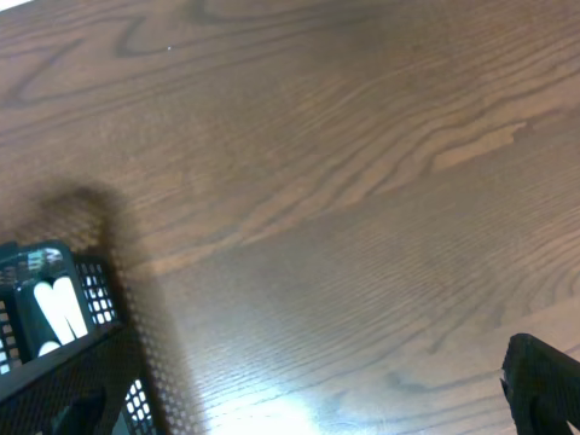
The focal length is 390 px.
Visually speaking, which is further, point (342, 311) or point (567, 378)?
point (342, 311)

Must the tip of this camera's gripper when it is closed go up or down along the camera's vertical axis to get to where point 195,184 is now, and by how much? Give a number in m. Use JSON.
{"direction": "up", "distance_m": 0.071}

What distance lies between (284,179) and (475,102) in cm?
23.2

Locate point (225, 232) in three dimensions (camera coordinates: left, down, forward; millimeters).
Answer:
(69, 16, 430)

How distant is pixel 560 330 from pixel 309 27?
0.433 metres

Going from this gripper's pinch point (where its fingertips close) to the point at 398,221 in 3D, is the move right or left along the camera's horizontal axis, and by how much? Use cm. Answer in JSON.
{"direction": "right", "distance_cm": 11.1}

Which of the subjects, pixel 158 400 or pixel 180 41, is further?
pixel 180 41

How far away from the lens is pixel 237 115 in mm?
442

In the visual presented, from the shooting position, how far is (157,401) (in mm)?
420

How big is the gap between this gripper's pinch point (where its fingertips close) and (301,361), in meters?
0.339

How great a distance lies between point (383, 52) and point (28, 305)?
47.1 cm

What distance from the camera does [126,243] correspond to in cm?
43.6

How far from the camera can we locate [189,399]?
0.417 meters

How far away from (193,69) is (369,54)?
0.654 ft

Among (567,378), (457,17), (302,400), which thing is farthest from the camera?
(457,17)

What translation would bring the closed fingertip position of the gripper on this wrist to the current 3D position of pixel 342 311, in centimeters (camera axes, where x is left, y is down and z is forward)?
(-5.0, 6.5, 32.0)

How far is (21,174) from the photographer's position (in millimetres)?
450

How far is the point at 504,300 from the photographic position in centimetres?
40.5

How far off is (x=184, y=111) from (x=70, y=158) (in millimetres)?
136

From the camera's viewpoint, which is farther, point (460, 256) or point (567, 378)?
point (460, 256)

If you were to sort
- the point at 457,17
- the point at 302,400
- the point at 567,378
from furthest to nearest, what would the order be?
the point at 457,17
the point at 302,400
the point at 567,378

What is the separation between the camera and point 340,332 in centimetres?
41.3

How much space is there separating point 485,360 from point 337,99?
1.064 feet

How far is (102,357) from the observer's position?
0.284 ft

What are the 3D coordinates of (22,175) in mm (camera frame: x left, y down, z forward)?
(295, -46, 450)

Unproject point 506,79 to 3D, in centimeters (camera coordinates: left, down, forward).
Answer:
(-24.6, -15.7, 42.6)

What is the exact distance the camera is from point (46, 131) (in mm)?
453
